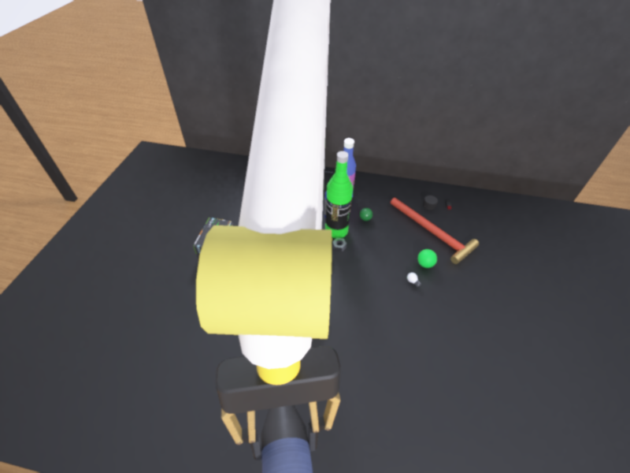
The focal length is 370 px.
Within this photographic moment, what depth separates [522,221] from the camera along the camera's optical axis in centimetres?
125.2

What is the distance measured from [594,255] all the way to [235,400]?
1.257 meters

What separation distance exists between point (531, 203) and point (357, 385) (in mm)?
931

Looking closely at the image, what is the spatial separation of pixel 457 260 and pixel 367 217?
31.2 cm

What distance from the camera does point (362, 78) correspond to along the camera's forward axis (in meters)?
1.470

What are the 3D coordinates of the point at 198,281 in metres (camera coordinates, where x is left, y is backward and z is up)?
(0.082, -0.256, -0.032)

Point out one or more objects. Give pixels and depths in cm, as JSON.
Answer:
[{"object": "hammer", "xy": [439, 232], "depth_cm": 118.3}, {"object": "bottle", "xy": [285, 442], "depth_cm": 44.2}, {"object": "ball", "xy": [427, 258], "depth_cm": 108.0}]

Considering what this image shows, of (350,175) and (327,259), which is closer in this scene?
(327,259)

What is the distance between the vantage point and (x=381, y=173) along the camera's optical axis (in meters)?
1.791

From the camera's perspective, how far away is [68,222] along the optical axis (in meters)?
1.225

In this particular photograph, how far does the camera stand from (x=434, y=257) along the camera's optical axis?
1.083 m

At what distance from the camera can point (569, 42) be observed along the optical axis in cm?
123.6

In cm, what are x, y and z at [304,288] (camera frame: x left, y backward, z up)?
(0.7, -25.5, -3.6)

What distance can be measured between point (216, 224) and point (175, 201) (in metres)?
0.266

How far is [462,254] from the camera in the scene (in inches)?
44.17

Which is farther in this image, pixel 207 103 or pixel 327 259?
pixel 207 103

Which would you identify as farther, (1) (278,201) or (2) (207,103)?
(2) (207,103)

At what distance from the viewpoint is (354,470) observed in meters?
0.766
